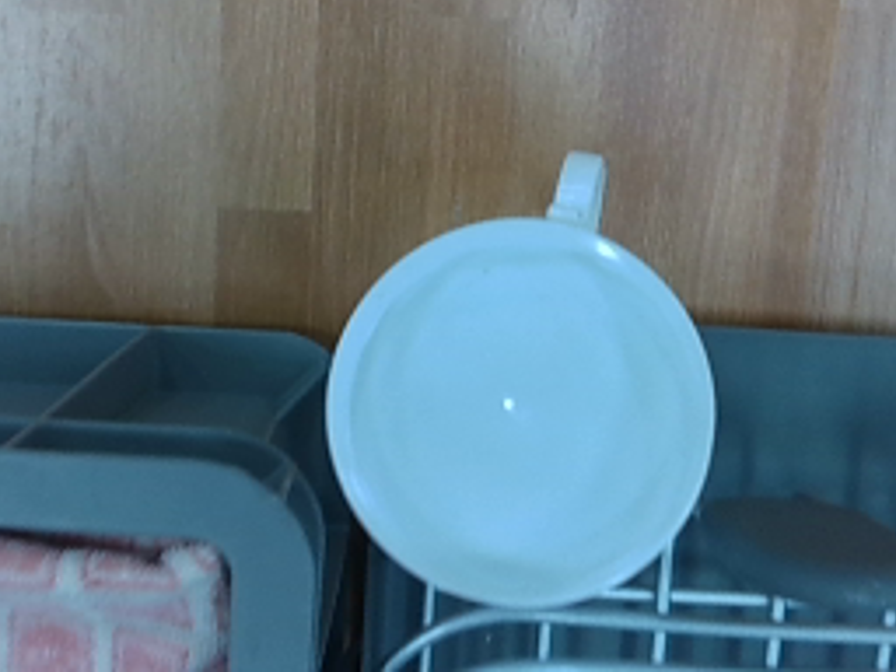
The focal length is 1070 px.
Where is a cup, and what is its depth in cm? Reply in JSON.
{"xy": [526, 411], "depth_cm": 19.1}
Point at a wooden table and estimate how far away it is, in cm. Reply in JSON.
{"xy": [253, 43], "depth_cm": 30.3}
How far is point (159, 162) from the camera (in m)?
0.307
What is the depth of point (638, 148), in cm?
31.2
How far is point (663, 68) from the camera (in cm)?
30.8
